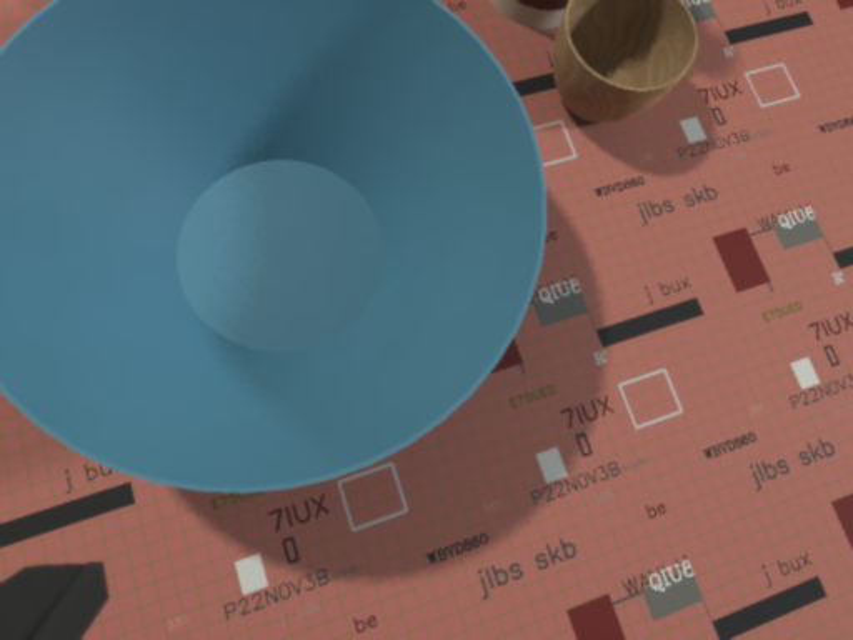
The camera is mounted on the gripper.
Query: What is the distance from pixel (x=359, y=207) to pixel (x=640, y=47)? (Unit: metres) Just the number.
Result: 0.188
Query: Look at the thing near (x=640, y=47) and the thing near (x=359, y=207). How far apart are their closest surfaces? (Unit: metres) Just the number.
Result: 0.063
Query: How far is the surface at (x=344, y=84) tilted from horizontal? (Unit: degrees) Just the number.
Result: 50
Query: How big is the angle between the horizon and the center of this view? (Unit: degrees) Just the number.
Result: 75
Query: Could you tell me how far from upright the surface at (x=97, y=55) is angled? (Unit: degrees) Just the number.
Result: 37
